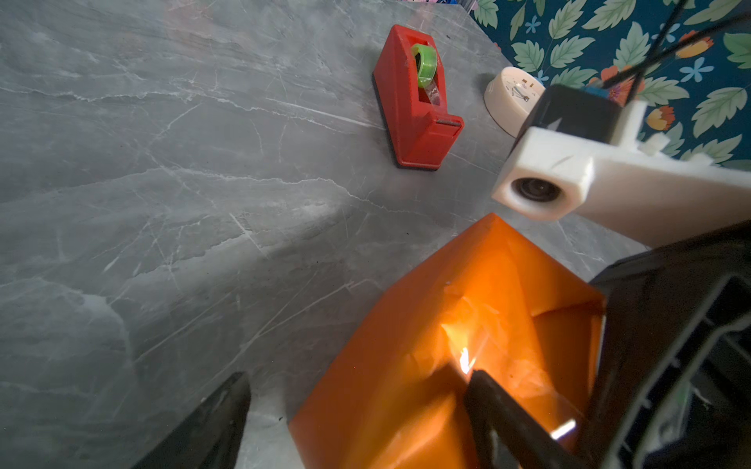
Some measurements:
Can the hand, opened 33 mm, get around the red plastic tape dispenser? Write 1 for yes and 0 for no.
Answer:
0
